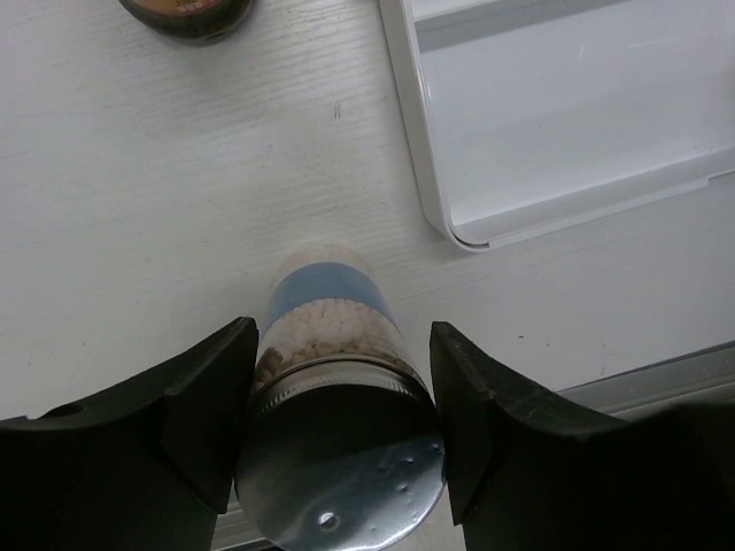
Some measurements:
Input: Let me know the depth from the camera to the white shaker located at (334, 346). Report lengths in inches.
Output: 5.2 in
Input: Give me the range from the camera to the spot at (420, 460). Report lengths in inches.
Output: 4.7 in
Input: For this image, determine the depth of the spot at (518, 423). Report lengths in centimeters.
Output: 6.6 cm
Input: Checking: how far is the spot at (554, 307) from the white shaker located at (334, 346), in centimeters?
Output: 19.6 cm
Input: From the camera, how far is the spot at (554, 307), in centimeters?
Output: 28.0 cm
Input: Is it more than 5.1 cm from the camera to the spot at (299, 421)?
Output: yes
